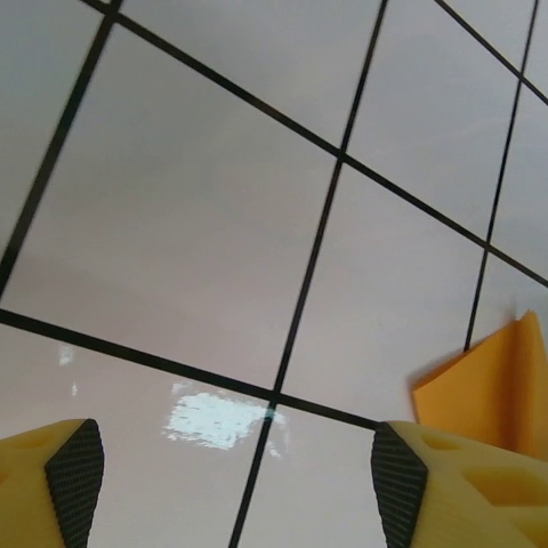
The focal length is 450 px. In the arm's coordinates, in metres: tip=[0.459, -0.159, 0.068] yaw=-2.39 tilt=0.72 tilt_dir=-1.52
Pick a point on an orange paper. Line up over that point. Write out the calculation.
Orange paper: pixel (492, 396)
Where the gripper would land: (147, 394)
Error right in the picture ≈ 0.177 m
Error up in the picture ≈ -0.017 m
Picture right, in the arm's axes = (cos(yaw), sin(yaw)) = (cos(-2.39), sin(-2.39)) = (-0.731, -0.683)
Picture up, in the arm's axes = (-sin(yaw), cos(yaw)) = (0.683, -0.731)
Move = error right · picture right + error up · picture up = 0.177 · (-0.731, -0.683) + (-0.017) · (0.683, -0.731) = (-0.141, -0.108) m
Target = tip + move = (0.459, -0.159) + (-0.141, -0.108) = (0.318, -0.267) m
Distance to move = √((-0.141)² + (-0.108)²) = 0.178 m
Lined up before moving (within 0.02 m)? 0.178 ≥ 0.02, so no
